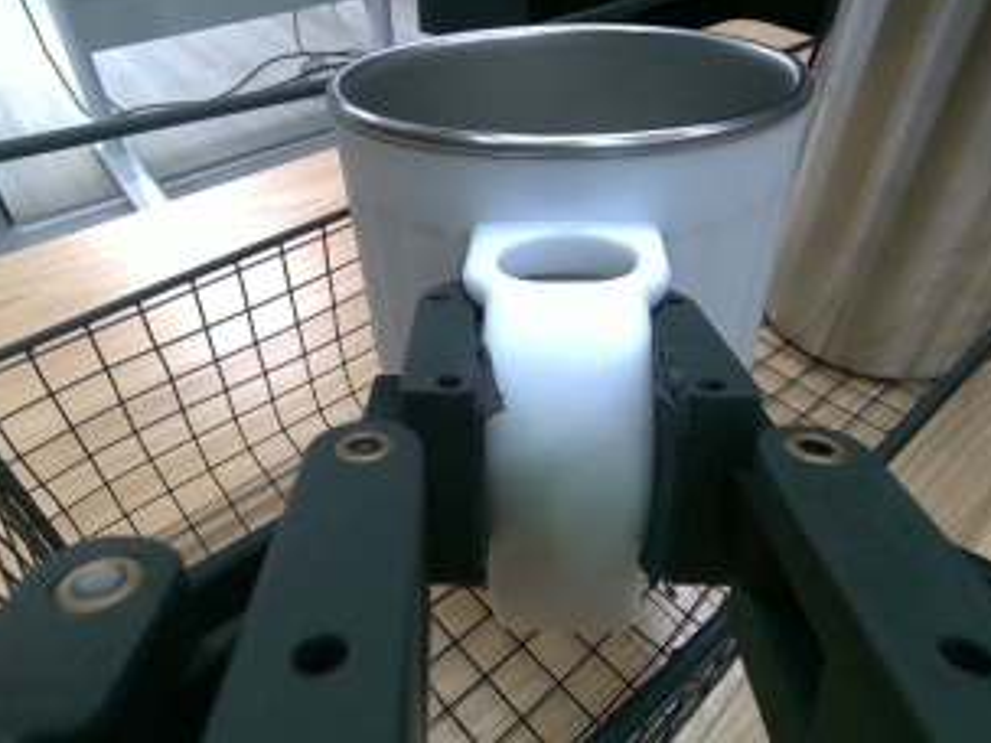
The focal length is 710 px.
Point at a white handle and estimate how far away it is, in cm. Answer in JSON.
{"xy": [568, 461], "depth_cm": 8.5}
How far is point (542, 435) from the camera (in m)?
0.085
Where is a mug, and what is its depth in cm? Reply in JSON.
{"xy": [568, 154], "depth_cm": 10.1}
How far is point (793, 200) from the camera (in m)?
0.260
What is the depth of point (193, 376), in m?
0.264
